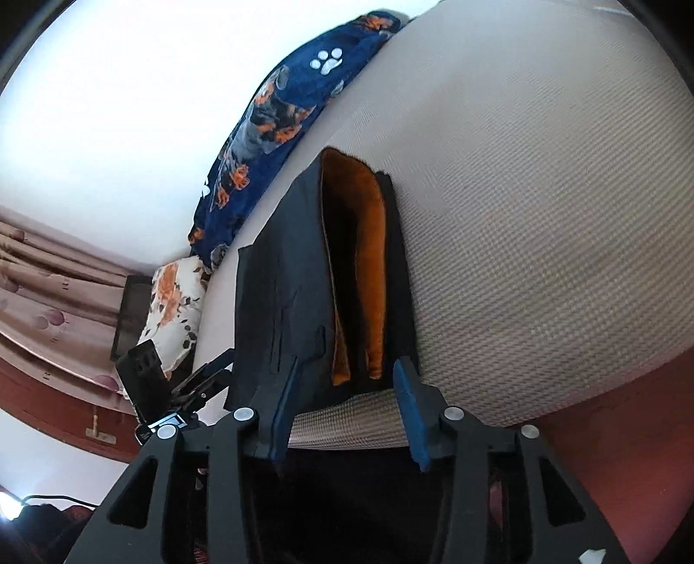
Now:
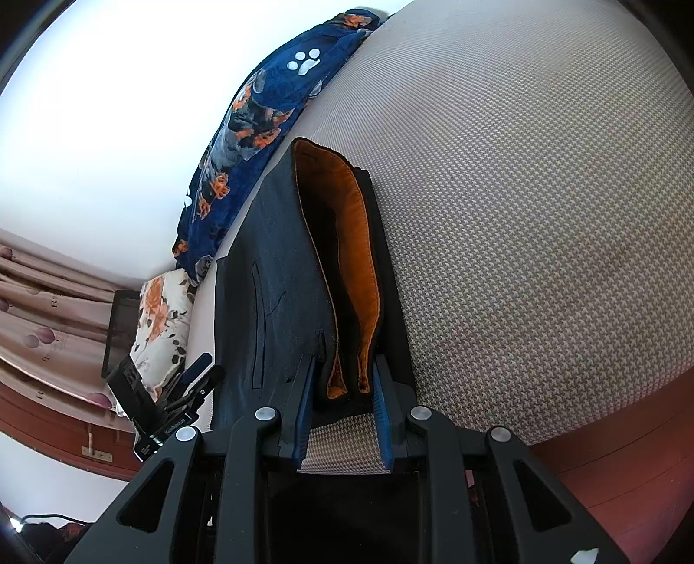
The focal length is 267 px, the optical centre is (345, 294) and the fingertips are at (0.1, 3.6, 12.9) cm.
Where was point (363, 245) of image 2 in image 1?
[379, 247]
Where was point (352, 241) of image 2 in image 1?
[370, 243]
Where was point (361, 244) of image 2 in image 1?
[377, 246]
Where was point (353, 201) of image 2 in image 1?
[374, 206]
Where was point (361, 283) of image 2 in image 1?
[373, 281]
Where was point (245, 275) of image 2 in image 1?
[265, 268]
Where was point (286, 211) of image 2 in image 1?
[308, 213]
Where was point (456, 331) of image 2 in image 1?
[458, 319]
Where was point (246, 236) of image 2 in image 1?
[270, 233]
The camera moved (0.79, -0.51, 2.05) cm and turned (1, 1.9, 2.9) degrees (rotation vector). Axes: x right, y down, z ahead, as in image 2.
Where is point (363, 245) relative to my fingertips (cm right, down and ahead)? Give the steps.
In image 1: (379, 247)
Lens distortion: small
Without the rotation = (379, 247) rotated by (-1, -1.9, -2.9) degrees = (368, 251)
Shift in y = 251 - 245 = 6 px, too small to triangulate
Depth by eye ≈ 15.7 cm
Right of the camera = (x - centre x) × depth / focal length = (363 - 345) × 15.7 / 267 = 1.1 cm
Down from the camera = (y - centre y) × depth / focal length = (245 - 294) × 15.7 / 267 = -2.9 cm
From the fingertips = (right, down, depth) - fingertips = (1.1, -2.9, 15.7) - (0.1, 3.6, 12.9) = (1.0, -6.5, 2.8) cm
Between the fingers? no
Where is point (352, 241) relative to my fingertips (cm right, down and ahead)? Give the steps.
In image 1: (370, 243)
Lens distortion: small
Without the rotation = (370, 243) rotated by (-1, -1.9, -2.9) degrees = (359, 247)
Shift in x = 359 - 352 = 7 px, too small to triangulate
Depth by eye ≈ 16.4 cm
Right of the camera = (x - centre x) × depth / focal length = (352 - 345) × 16.4 / 267 = 0.4 cm
Down from the camera = (y - centre y) × depth / focal length = (241 - 294) × 16.4 / 267 = -3.3 cm
From the fingertips = (right, down, depth) - fingertips = (0.4, -3.3, 16.4) - (0.1, 3.6, 12.9) = (0.3, -6.9, 3.5) cm
Between the fingers? no
